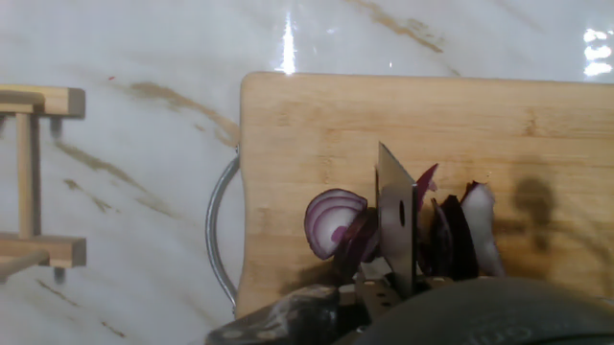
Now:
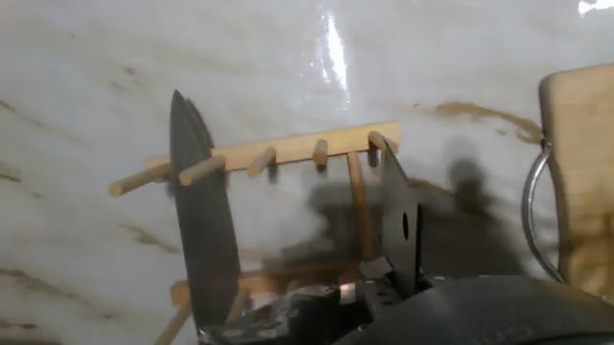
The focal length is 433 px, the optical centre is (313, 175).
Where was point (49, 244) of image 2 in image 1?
out of view
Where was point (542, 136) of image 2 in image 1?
[238, 140]
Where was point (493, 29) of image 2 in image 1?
[203, 17]
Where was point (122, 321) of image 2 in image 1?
out of view
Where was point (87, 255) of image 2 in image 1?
out of view
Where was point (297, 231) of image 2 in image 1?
out of view
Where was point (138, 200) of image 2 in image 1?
out of view
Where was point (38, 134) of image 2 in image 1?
out of view
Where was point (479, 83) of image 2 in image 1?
[181, 71]
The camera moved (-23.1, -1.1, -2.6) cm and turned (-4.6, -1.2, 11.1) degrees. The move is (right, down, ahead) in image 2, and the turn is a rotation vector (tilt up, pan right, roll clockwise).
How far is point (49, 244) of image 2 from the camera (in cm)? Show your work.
Same point in image 1: out of view, so can't triangulate
Depth by eye: about 35.9 cm
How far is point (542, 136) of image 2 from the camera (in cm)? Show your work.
Same point in image 1: (238, 140)
Lens distortion: small
Corrected for the turn = (238, 140) rotated by (4.6, 1.2, -11.1) degrees = (238, 119)
Parallax in x = 238 - 542 = -304 px
Pixels from centre = 238 - 313 = -75 px
Depth = (focal length * move right - pixels from centre * move ahead) / parallax = (433 * (-23.1) - (-75) * (-2.6)) / (-304) = (-10002.3 - 195) / (-304) = -10197.3 / (-304) = 33.5 cm
